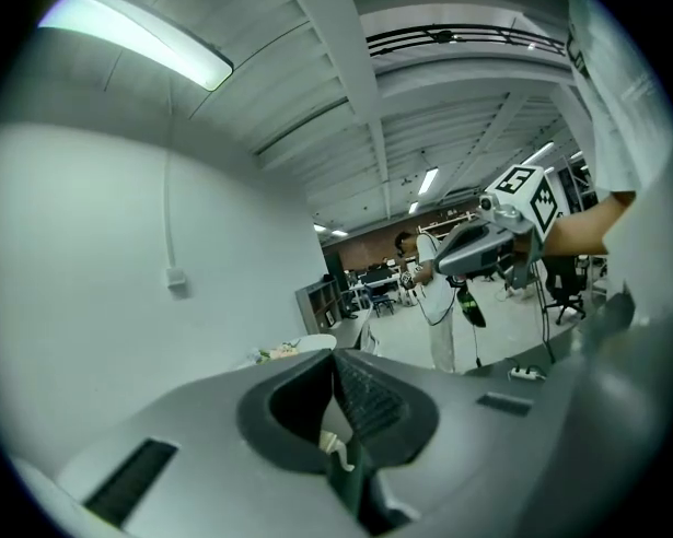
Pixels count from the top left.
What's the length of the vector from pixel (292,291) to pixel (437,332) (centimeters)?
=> About 135.3 centimeters, straight-line.
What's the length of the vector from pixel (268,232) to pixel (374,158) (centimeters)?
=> About 195.8 centimeters, straight-line.
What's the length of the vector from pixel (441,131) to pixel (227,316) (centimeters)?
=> About 323.5 centimeters, straight-line.
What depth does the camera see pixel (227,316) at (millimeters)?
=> I'd estimate 848 millimeters.
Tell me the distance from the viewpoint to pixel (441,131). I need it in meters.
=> About 1.717 meters.
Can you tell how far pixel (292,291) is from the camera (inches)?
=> About 59.7 inches from the camera.
